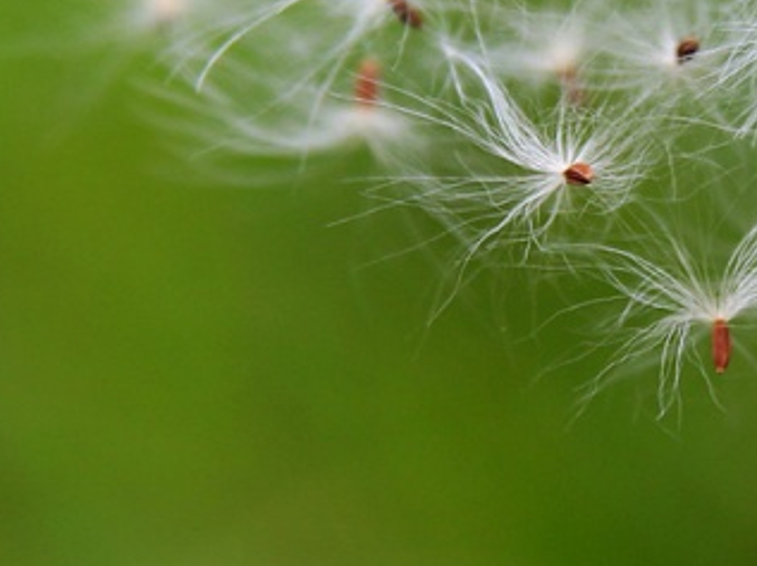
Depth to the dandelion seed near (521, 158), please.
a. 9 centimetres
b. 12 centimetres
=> b. 12 centimetres
